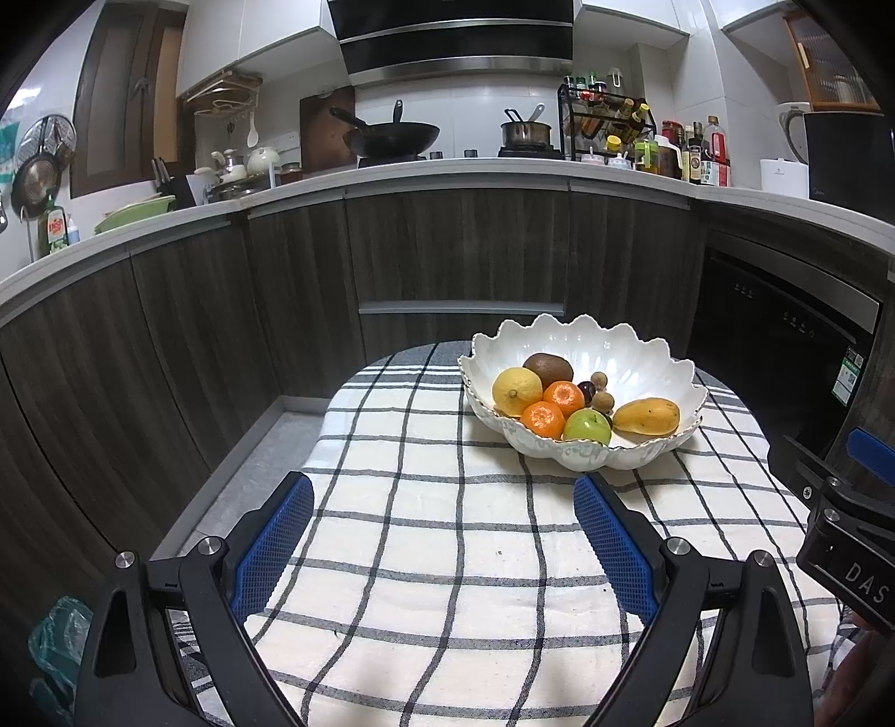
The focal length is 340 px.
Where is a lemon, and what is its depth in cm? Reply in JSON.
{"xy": [517, 387], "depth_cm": 33.9}
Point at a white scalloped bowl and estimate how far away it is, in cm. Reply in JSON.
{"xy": [641, 369], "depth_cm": 40.7}
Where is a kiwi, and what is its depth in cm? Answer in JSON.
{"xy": [551, 367], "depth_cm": 38.3}
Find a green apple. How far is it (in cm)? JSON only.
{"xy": [585, 425], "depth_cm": 29.6}
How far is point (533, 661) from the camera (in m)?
0.158
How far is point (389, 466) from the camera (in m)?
0.332
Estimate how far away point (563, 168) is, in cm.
68.2
